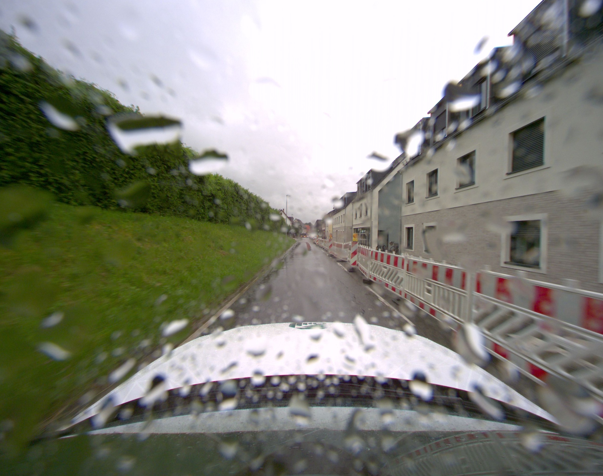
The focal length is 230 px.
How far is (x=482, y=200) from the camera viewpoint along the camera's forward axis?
8.37m

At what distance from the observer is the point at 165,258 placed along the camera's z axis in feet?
19.0

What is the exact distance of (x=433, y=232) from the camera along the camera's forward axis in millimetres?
12166

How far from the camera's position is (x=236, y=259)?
9.46m

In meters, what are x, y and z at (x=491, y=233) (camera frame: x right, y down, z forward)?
(6.71, -0.16, 7.94)

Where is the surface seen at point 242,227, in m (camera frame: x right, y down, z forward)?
(-5.00, -0.90, 19.45)

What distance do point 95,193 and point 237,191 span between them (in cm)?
1278

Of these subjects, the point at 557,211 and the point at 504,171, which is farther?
the point at 504,171

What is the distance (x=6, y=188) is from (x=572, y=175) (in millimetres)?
12910

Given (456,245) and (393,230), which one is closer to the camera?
(456,245)

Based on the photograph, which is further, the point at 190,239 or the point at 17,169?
the point at 190,239

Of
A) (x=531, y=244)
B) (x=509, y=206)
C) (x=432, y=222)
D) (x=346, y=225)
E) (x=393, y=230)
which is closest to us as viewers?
(x=531, y=244)

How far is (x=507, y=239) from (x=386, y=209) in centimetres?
1562

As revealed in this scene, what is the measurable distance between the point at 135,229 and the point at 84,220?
108 centimetres

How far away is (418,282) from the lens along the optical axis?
449 centimetres

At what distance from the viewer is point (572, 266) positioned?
5.52 metres

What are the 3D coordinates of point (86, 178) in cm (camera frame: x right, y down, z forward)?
(-586, -159, 627)

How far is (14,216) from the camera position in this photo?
340cm

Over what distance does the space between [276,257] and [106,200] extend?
9.69 meters

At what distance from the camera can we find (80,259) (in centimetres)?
390

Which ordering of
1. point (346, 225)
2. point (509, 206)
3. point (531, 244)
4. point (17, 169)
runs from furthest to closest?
point (346, 225) → point (509, 206) → point (531, 244) → point (17, 169)

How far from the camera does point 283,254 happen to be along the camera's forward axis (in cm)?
2092

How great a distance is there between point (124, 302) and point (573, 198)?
9820 millimetres
